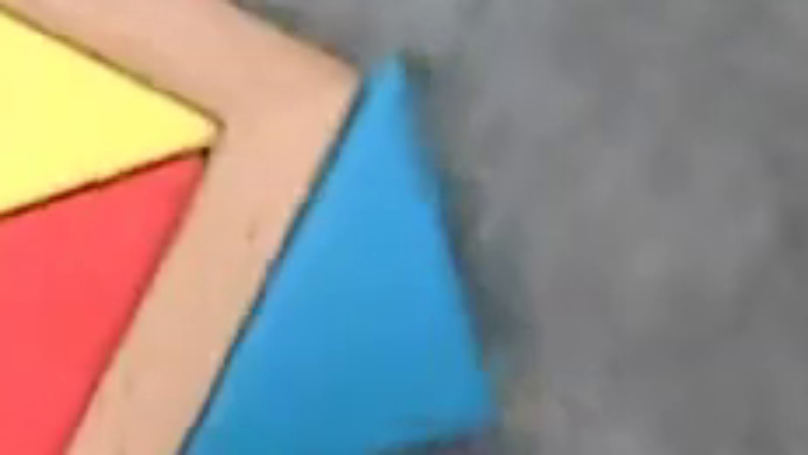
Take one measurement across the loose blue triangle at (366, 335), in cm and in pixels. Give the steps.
Actual size ≈ 2.5 cm
Endpoints: (268, 287), (490, 397)
Size in the image = √((490 - 268)² + (397 - 287)²) = 248 px
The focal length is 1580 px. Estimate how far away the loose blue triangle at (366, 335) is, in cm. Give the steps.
Depth = focal length × actual size / size in the image = 1580 × 2.5 / 248 = 15.9 cm
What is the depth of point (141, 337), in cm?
14.8
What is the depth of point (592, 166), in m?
0.16
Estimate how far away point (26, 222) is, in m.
0.14
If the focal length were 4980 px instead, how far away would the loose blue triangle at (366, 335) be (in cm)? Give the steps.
Depth = focal length × actual size / size in the image = 4980 × 2.5 / 248 = 50.2 cm
